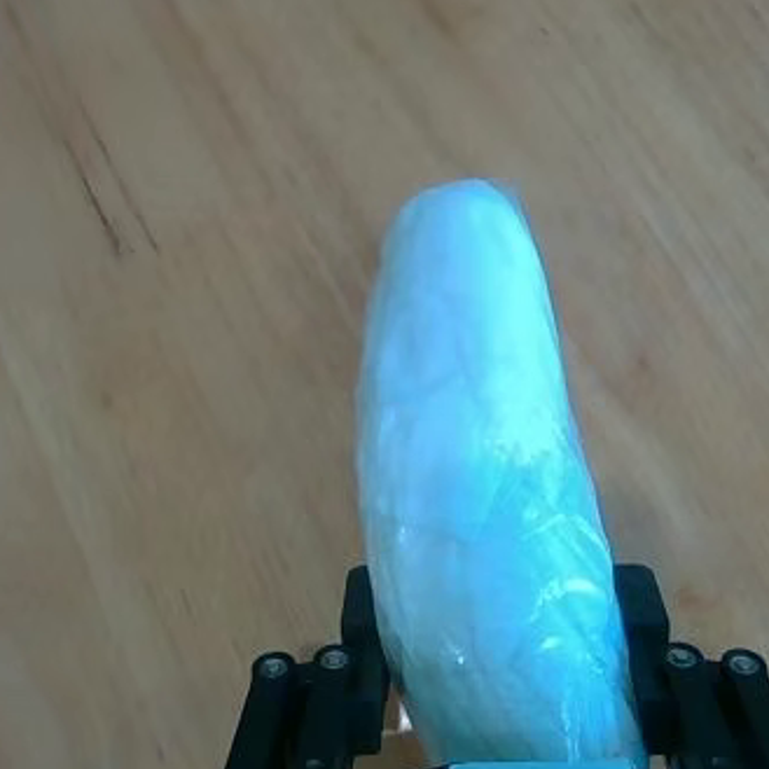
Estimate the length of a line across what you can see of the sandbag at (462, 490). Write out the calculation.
Actual span ≈ 4.1 cm
Endpoints: (359, 511), (585, 466)
Apparent span = √((585 - 359)² + (511 - 466)²) = 230 px
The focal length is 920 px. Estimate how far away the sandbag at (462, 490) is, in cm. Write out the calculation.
Distance = focal length × actual span / apparent span = 920 × 4.1 / 230 = 16.4 cm
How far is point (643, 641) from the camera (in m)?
0.150
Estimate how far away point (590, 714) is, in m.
0.141
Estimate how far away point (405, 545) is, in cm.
15.4
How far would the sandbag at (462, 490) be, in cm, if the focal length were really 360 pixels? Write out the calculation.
Distance = focal length × actual span / apparent span = 360 × 4.1 / 230 = 6.4 cm
